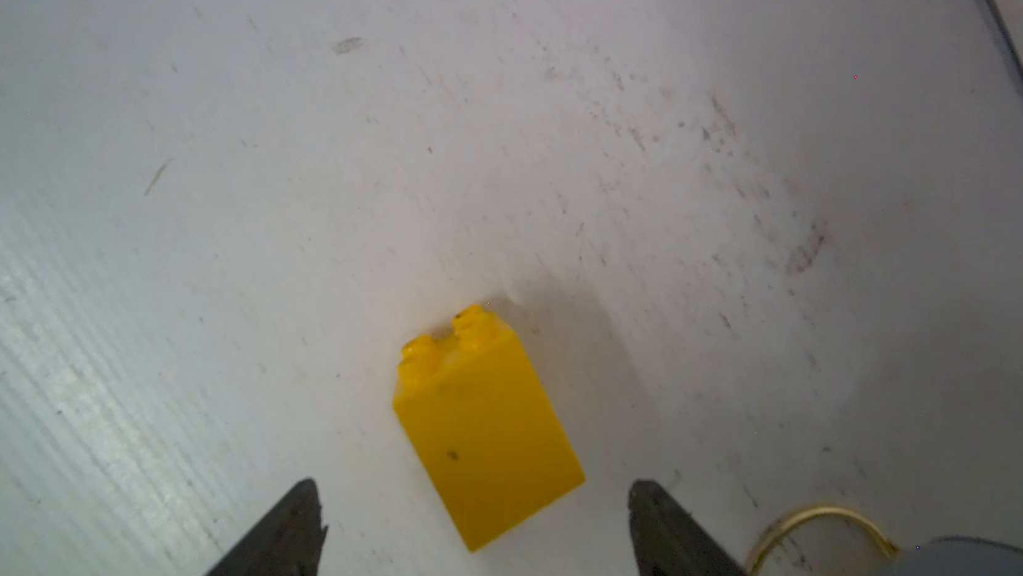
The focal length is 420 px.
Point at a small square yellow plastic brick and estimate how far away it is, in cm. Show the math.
Position in the image: (474, 413)
Endpoints: (420, 456), (543, 391)
Apparent span = √((543 − 420)² + (456 − 391)²) = 139 px
Physical span ≈ 3.2 cm
Distance from the camera = focal length × physical span / apparent span = 420 × 3.2 / 139 = 9.7 cm
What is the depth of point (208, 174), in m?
0.12
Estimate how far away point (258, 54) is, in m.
0.12
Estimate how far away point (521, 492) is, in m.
0.10
